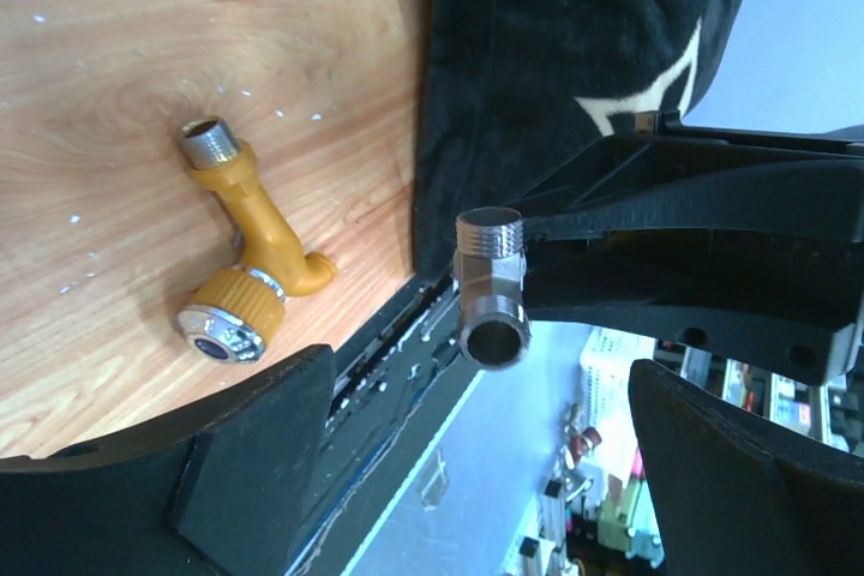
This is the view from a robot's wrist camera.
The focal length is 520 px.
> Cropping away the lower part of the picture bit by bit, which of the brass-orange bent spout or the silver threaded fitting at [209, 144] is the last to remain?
the silver threaded fitting
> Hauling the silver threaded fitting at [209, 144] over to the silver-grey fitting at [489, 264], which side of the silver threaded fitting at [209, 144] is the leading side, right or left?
right
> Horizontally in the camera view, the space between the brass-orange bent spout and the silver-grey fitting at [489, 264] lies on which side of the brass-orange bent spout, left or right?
right
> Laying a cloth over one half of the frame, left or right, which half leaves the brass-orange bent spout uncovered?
right
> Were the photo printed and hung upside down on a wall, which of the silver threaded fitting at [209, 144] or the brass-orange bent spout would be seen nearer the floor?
the silver threaded fitting
